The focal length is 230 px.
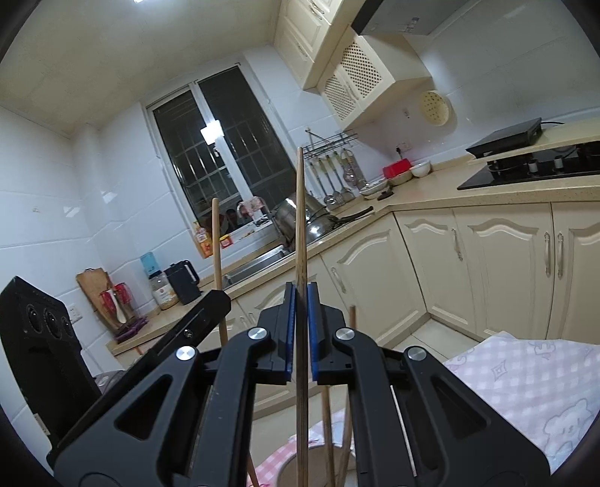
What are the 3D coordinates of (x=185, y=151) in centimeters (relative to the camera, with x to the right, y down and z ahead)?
(-86.8, -58.9, 148.9)

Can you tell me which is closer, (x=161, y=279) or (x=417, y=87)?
(x=417, y=87)

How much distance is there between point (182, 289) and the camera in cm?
111.9

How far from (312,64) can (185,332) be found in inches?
62.24

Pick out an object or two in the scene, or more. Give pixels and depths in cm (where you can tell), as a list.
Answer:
- loose sticks [328, 431]
- utensils [337, 195]: 160.5 cm
- holder [317, 469]

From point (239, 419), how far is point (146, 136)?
1864 millimetres

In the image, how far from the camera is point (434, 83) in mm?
939

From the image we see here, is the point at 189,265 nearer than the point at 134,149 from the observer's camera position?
Yes

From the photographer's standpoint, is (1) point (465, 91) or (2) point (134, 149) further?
(2) point (134, 149)

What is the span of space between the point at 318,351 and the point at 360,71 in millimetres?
1380

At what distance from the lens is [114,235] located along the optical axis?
3.798ft

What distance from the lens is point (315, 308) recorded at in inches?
3.80

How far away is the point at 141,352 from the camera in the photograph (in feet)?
2.798

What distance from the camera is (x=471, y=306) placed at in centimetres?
77.5

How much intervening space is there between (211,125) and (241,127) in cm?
23.8

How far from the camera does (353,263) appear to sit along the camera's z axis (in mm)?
1054

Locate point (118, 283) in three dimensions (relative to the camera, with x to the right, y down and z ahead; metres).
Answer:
(-1.170, 0.335, 1.101)

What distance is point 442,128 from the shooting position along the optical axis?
1.084m
